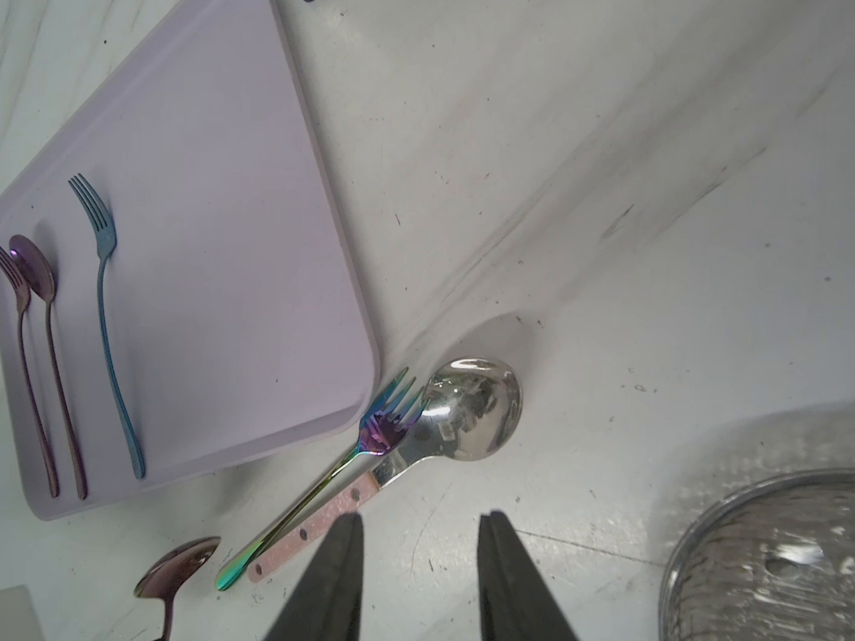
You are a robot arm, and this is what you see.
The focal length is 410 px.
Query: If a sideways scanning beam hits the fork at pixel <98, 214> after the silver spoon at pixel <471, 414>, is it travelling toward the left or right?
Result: left
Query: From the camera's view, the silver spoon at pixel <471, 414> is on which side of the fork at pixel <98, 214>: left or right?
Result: right
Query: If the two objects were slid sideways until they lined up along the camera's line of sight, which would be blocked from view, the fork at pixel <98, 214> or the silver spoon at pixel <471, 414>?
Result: the fork
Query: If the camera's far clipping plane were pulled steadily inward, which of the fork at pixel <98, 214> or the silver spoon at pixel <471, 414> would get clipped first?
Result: the fork
